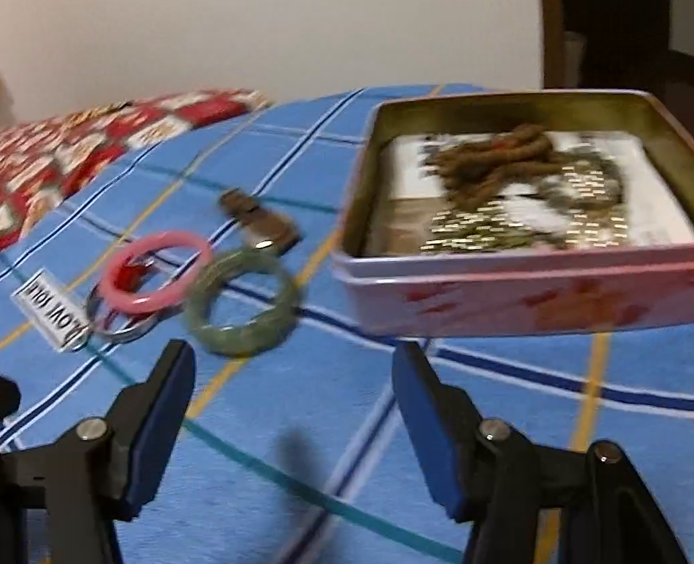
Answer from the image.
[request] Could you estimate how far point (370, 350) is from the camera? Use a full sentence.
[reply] Looking through the camera, point (370, 350) is about 0.187 metres away.
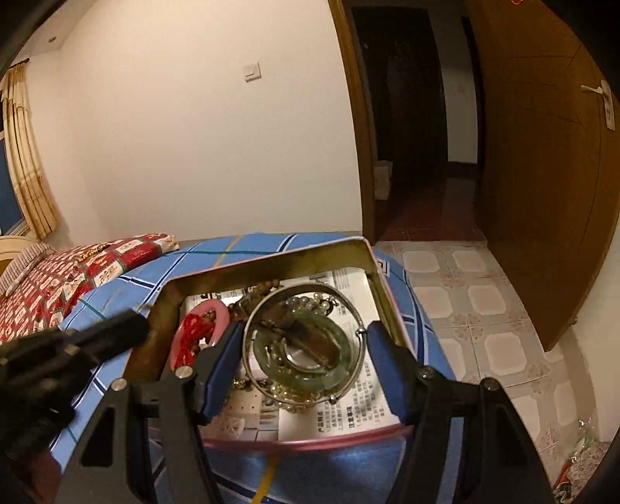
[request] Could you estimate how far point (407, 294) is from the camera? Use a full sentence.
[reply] Looking through the camera, point (407, 294) is about 0.215 metres away.
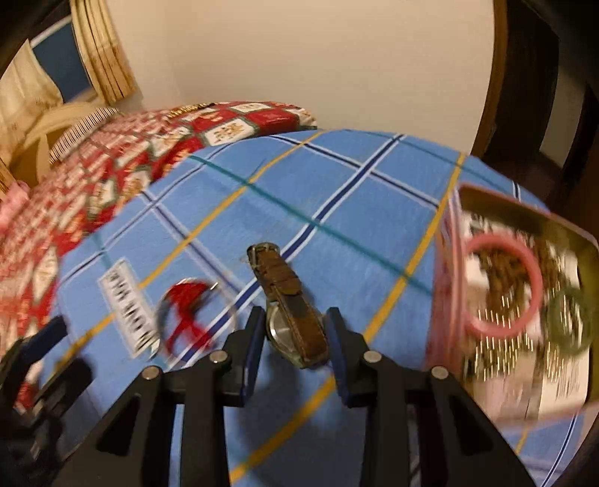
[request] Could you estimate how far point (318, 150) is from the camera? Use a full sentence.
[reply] Looking through the camera, point (318, 150) is about 0.222 metres away.
